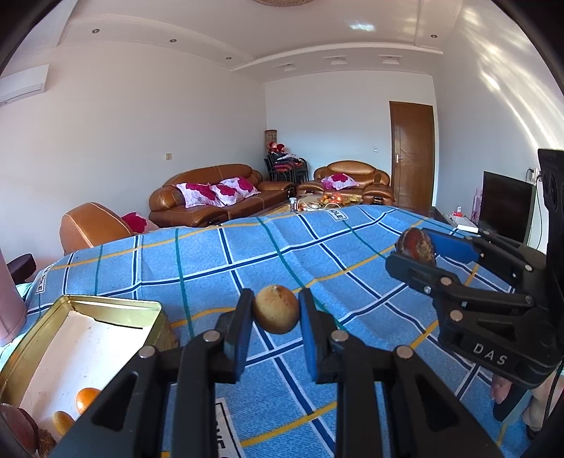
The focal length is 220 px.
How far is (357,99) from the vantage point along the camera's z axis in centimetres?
319.7

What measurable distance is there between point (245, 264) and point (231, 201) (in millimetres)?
2264

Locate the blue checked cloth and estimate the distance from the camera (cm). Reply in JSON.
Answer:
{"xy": [218, 260], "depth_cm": 31.4}

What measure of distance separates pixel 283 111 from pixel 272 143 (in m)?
0.793

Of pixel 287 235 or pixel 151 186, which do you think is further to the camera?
pixel 151 186

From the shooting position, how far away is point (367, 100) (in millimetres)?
3133

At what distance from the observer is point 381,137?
10.827 feet

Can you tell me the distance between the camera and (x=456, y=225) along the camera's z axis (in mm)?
1369

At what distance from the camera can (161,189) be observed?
2.279 m

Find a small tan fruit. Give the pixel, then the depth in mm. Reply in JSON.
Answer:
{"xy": [276, 309], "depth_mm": 100}

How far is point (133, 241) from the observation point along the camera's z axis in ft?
1.033

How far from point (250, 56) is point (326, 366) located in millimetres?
4144

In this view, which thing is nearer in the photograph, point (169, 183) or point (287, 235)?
point (287, 235)

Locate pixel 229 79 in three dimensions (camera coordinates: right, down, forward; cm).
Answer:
(-82.0, -287.5, 298.0)

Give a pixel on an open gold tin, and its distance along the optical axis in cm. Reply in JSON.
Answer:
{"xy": [105, 304], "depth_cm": 19.3}

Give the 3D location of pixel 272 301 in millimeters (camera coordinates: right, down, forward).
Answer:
(-2, 29, 102)

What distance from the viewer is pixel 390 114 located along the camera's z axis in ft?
10.041

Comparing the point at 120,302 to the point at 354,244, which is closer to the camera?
the point at 120,302

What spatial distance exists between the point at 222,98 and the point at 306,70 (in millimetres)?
1785

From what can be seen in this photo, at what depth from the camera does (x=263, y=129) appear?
4.089m
